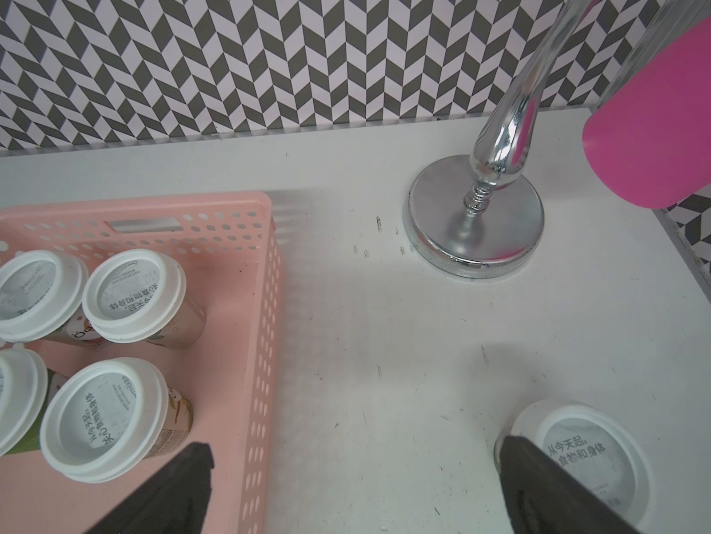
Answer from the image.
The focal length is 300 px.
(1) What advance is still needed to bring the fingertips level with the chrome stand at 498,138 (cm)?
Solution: 21.8 cm.
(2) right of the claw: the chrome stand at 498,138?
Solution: Yes.
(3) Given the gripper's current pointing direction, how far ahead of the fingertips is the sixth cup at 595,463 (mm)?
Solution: 53 mm.
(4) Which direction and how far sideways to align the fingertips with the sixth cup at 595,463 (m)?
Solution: Right 0.154 m.
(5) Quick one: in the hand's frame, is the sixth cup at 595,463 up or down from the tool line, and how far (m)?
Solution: Down 0.084 m.
